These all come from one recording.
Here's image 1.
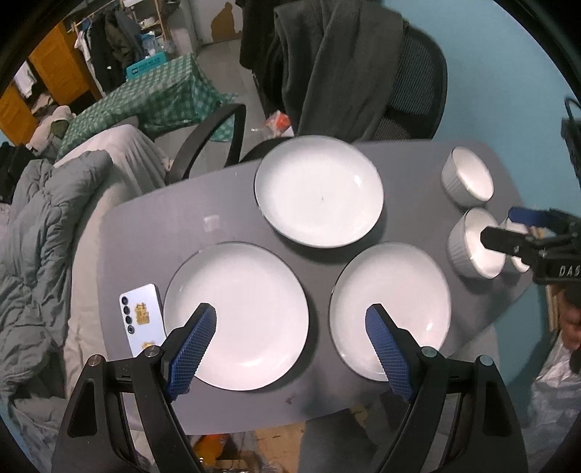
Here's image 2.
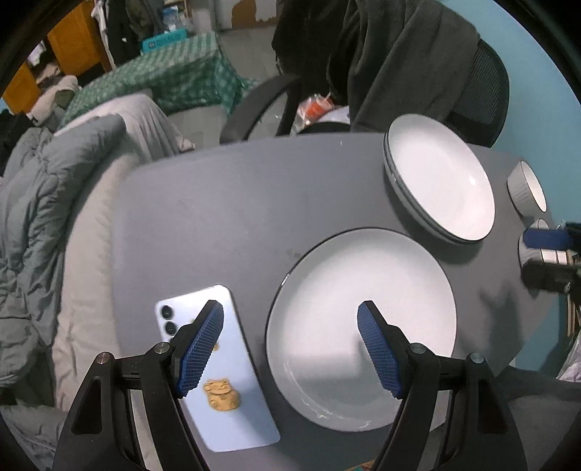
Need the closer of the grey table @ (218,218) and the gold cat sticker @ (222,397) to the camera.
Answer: The gold cat sticker.
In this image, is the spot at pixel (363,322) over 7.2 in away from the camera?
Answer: No.
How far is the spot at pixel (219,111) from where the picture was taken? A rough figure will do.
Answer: 42 in.
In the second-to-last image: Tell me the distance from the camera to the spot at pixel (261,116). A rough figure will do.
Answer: 48 in.
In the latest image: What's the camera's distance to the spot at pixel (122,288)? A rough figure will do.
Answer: 6 in.
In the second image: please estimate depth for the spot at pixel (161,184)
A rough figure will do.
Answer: 8 in.
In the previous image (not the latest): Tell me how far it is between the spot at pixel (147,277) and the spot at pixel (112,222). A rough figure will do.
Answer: 5 in.
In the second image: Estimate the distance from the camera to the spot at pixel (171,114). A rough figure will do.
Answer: 41 in.
